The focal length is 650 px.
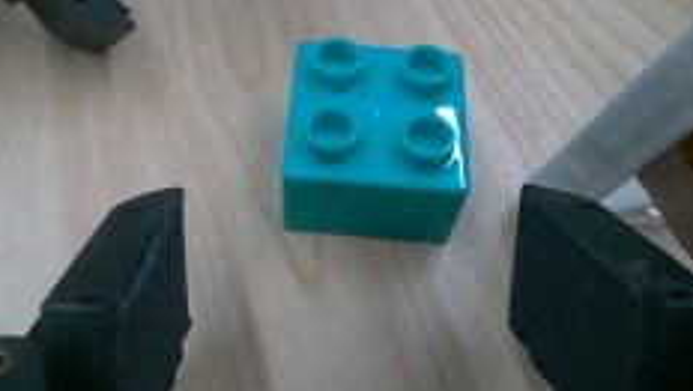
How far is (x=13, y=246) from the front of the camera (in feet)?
0.383

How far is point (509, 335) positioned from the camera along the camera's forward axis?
4.54 inches

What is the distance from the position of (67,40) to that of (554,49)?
0.358 ft

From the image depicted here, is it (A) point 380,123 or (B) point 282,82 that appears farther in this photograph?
(B) point 282,82

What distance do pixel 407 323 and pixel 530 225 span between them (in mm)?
34

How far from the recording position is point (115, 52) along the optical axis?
144mm

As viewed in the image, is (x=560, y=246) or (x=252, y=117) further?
(x=252, y=117)

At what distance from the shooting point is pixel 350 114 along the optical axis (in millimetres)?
110

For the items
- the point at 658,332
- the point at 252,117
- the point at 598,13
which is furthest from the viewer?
the point at 598,13

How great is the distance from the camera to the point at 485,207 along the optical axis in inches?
5.09

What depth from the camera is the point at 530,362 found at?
11.3cm

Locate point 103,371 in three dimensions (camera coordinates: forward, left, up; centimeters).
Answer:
(6.3, 2.4, -1.8)

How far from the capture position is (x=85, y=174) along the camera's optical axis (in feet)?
0.413

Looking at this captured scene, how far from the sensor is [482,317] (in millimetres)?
117

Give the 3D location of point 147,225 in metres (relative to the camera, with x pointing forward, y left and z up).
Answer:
(0.078, 0.024, -0.004)

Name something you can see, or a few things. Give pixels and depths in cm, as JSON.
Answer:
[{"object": "teal brick", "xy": [377, 138], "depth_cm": 11.2}]

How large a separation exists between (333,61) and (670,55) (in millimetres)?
56

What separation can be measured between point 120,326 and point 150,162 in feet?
0.234
